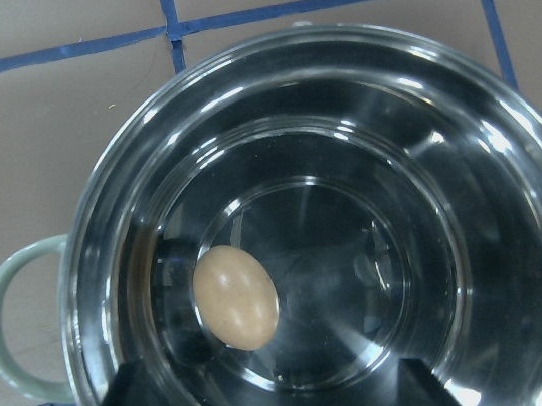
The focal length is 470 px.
Relative to the camera, the pot sits at a depth of 267 millimetres.
The width of the egg is 60 millimetres.
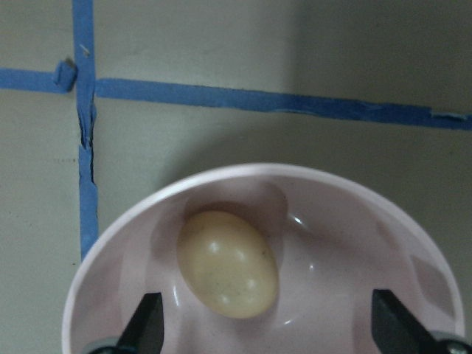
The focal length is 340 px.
Relative to the camera, the bowl sits at a depth of 173 millimetres.
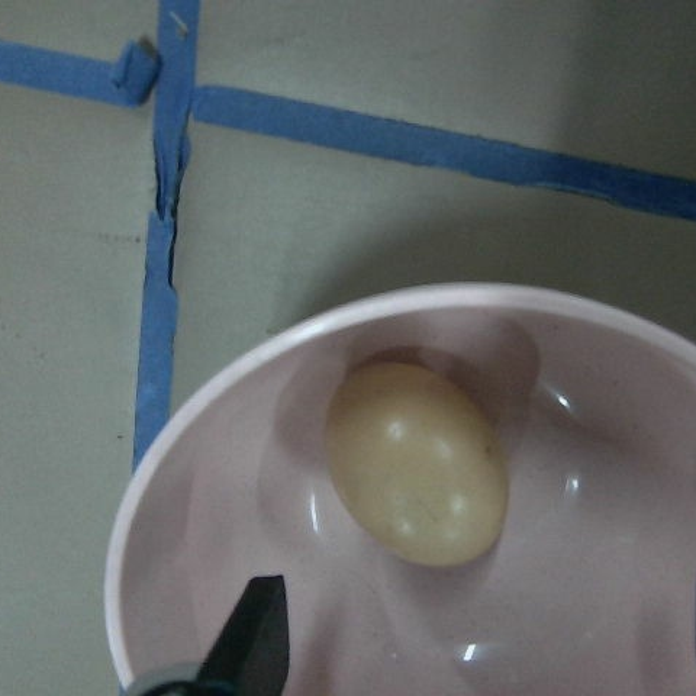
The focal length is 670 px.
Relative to the camera, the bowl sits at a depth of 179 millimetres.
